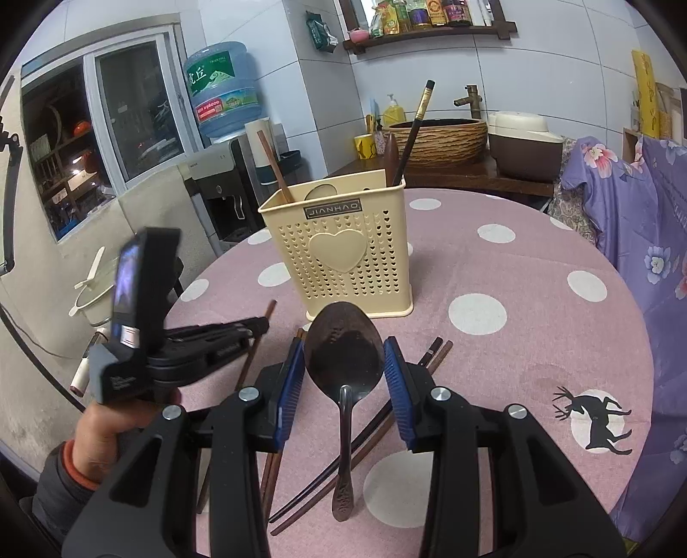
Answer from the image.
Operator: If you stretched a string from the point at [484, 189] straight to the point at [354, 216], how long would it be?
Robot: Straight line: 61.8 centimeters.
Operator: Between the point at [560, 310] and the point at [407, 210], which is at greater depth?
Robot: The point at [407, 210].
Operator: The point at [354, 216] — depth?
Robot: Somewhere near 23.3 centimeters.
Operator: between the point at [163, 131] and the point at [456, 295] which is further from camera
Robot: The point at [163, 131] lies farther out.
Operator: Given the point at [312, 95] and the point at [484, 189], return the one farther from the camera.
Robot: That's the point at [312, 95].
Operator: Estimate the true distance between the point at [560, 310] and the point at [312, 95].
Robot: Approximately 98.8 centimeters.
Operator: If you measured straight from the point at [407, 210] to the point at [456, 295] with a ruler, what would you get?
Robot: My estimate is 27.9 centimeters.
